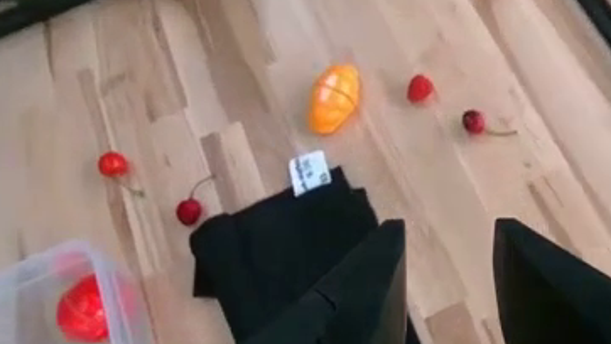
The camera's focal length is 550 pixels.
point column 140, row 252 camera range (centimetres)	54.7
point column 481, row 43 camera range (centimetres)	52.7
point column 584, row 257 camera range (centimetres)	43.9
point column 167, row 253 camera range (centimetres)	53.9
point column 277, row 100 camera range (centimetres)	56.4
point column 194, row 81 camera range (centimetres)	59.6
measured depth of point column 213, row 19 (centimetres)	61.7
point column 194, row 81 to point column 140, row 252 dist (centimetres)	17.9
